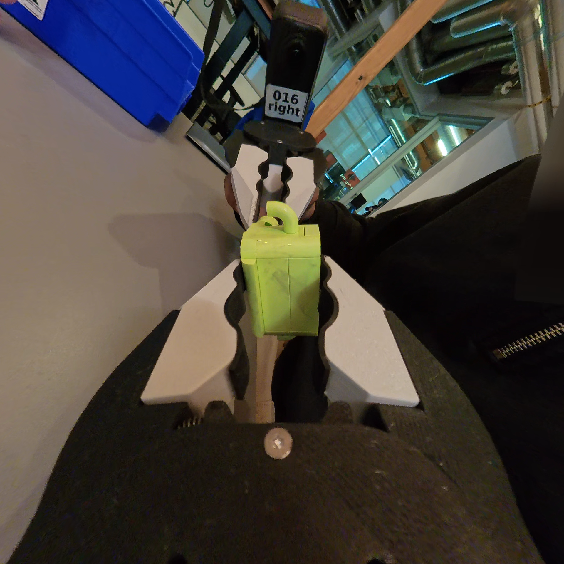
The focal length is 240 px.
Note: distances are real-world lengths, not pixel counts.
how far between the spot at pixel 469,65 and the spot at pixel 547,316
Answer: approx. 3732 millimetres
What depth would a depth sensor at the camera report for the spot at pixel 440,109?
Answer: approx. 3224 millimetres
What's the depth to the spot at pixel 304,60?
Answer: approx. 195 millimetres
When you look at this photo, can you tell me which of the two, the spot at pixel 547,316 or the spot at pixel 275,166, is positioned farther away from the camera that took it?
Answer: the spot at pixel 275,166
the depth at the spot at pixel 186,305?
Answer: approx. 95 millimetres
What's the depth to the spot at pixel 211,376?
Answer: approx. 67 millimetres
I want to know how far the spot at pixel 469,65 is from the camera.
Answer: approx. 2495 millimetres
